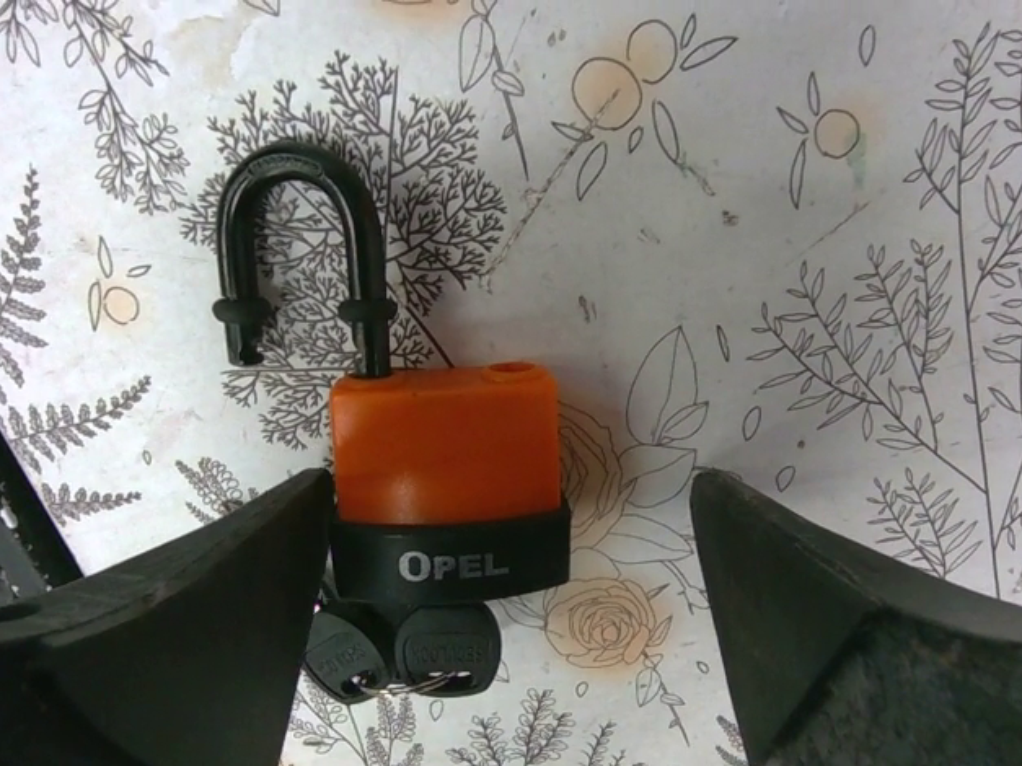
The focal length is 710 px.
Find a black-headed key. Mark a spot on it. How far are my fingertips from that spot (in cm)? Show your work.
Where the fingertips would meet: at (511, 486), depth ≈ 14.9 cm
Black-headed key: at (449, 642), depth ≈ 14.5 cm
Forward = object depth − fingertip depth = 14.5 − 14.9 = -0.4 cm
Right of the fingertips ≈ -1.3 cm
Down from the fingertips ≈ 3.2 cm
Straight-line distance = √(forward² + right² + down²) = √((-0.4)² + (-1.3)² + 3.2²) = 3.5 cm
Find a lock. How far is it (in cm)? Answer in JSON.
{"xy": [453, 514], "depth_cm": 12.9}
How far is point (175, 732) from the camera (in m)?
0.081
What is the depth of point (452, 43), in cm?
12.1
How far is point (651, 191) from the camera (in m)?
0.130
